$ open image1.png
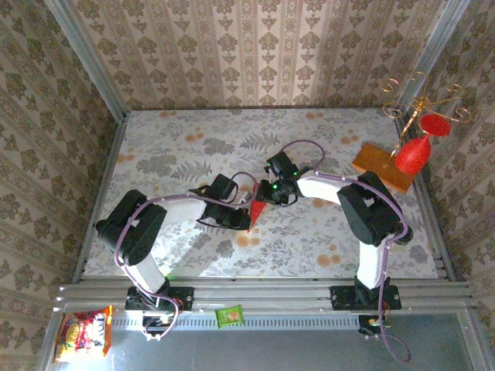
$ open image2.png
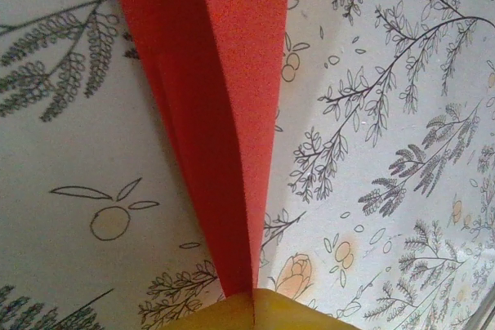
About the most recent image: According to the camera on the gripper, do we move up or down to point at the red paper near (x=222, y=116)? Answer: Up.
